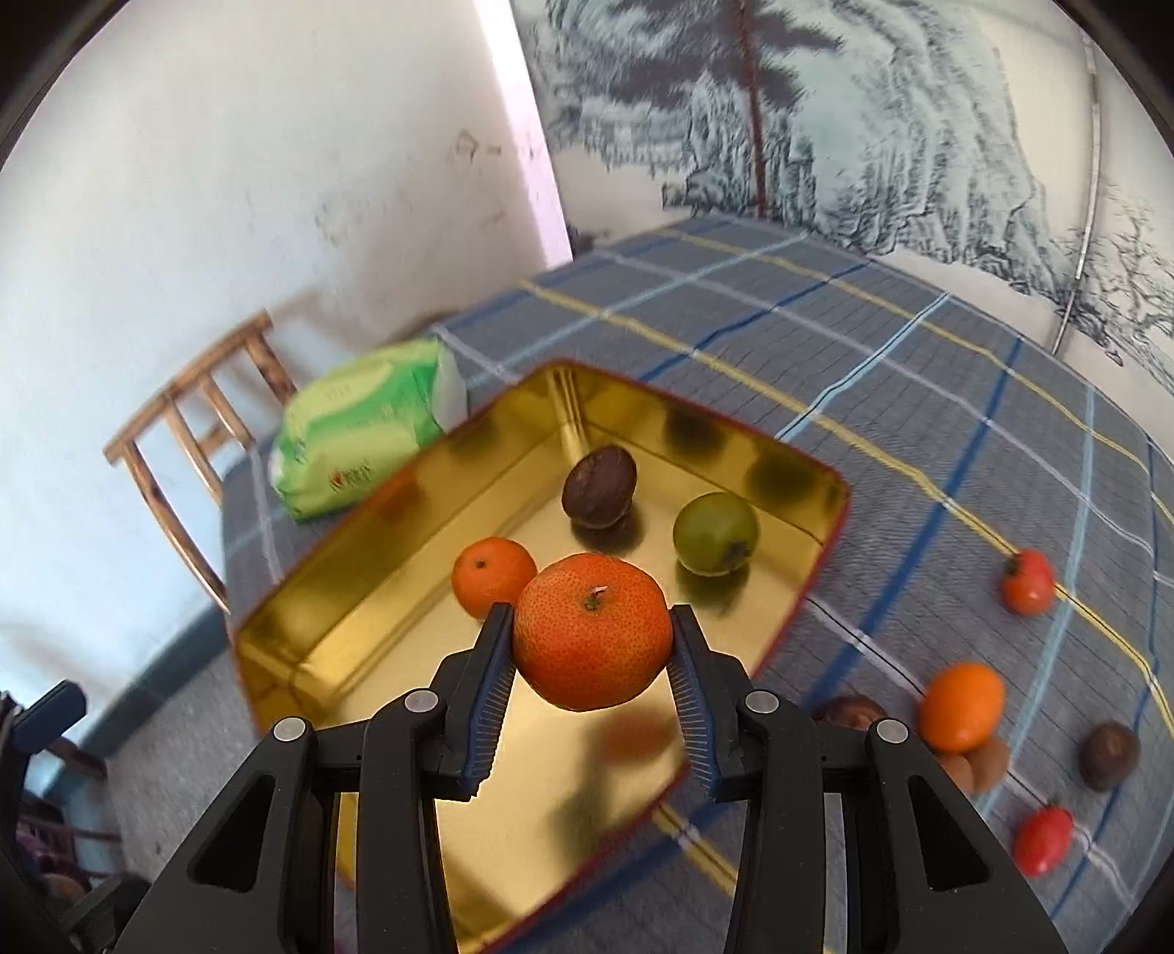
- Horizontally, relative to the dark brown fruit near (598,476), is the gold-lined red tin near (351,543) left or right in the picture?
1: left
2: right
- 1
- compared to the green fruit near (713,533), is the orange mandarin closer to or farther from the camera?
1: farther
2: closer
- 2
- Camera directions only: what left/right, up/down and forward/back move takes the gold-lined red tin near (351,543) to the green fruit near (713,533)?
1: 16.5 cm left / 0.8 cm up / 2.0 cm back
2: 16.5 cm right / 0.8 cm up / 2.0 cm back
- 2
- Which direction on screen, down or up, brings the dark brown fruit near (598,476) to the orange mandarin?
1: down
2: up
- 1
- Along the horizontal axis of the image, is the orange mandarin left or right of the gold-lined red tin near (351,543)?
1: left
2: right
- 2
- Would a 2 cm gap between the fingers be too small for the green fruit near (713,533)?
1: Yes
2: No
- 1
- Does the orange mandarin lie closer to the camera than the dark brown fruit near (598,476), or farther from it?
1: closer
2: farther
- 1
